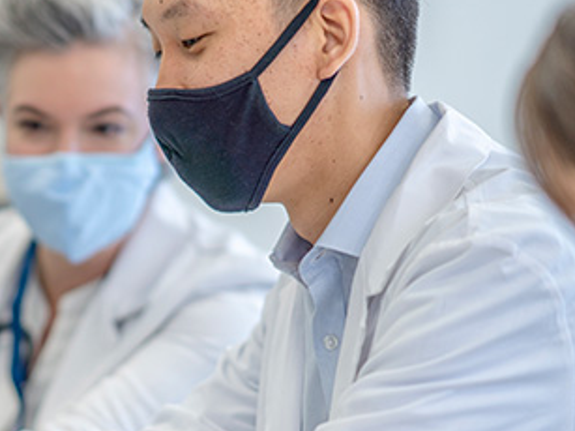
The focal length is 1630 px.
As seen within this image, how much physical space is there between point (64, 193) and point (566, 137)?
4.72ft

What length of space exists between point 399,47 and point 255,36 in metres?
0.17

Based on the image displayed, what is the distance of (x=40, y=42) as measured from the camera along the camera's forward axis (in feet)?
7.86

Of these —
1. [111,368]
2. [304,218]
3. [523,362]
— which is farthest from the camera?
[111,368]

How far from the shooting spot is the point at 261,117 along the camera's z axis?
1.68 m

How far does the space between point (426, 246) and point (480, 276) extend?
0.09 metres

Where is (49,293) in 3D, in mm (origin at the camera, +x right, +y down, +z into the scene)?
(-372, 122, 2533)

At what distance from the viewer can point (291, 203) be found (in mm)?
1737

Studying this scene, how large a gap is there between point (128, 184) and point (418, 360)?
0.97 metres

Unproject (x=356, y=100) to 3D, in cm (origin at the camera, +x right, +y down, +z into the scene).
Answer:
(7, -12, 171)

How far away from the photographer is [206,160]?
1701mm

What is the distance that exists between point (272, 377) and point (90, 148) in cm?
70

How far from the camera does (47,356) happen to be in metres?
2.44

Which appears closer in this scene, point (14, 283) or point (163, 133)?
point (163, 133)

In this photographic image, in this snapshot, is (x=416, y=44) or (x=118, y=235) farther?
(x=118, y=235)

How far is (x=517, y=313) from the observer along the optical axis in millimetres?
1487

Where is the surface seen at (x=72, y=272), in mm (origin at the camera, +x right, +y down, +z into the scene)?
(-331, 88, 2496)

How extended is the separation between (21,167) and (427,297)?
99cm

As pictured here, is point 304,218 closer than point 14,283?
Yes

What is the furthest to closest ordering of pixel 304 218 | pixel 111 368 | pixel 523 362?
pixel 111 368
pixel 304 218
pixel 523 362

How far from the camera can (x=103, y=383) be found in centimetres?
224

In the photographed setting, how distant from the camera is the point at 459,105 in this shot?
3.15 m

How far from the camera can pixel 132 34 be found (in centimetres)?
242
